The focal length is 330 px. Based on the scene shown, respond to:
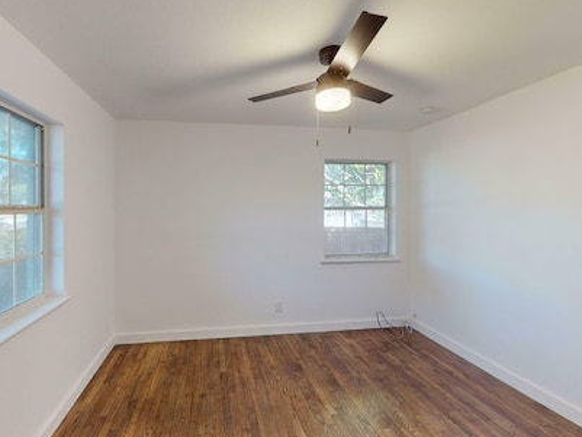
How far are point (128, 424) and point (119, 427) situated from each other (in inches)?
2.1

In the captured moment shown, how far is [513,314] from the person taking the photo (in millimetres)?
2843

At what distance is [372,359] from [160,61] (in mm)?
2987

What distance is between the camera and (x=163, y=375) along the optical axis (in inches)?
104

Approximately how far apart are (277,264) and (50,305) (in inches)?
87.5

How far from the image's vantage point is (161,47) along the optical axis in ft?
5.67

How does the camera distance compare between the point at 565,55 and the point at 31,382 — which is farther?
the point at 565,55

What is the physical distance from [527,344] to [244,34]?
2952 millimetres

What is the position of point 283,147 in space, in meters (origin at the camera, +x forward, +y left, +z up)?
(3.63, 0.12, 0.80)

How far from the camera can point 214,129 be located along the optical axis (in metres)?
3.40

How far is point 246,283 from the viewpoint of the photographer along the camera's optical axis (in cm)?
357

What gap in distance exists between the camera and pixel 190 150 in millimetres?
3348

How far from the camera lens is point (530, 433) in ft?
7.42

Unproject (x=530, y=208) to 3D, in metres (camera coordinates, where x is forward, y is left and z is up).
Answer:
(2.71, -1.76, 0.08)

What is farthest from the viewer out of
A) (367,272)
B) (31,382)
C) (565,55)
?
(367,272)

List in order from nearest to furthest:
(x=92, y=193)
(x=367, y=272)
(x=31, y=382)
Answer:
(x=31, y=382)
(x=92, y=193)
(x=367, y=272)

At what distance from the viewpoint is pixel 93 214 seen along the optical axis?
2.58m

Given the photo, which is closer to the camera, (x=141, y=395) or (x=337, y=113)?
(x=141, y=395)

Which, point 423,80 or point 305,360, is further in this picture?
point 305,360

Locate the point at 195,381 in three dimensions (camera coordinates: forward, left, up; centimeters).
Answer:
(259, 79, -130)

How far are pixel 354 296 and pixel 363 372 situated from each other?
1.10 metres

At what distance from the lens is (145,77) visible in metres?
2.13

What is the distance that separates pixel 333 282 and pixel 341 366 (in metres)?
1.04
